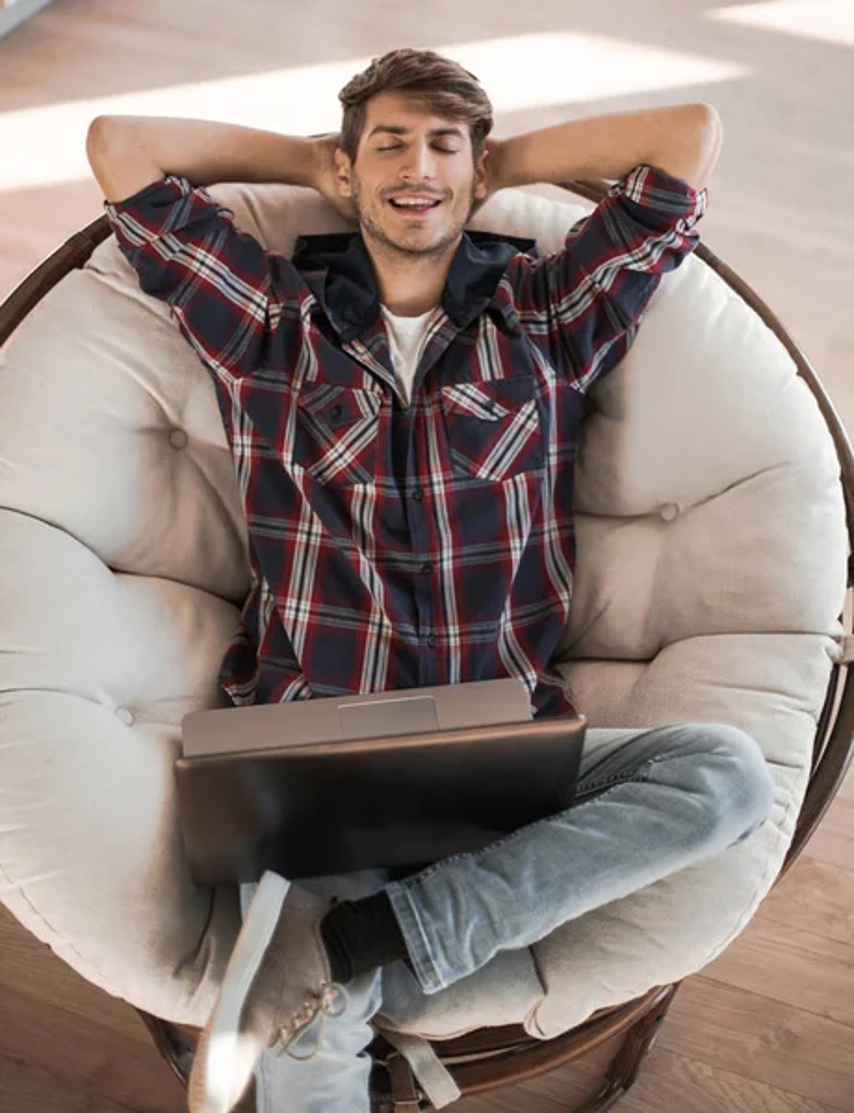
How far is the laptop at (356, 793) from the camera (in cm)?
101.2
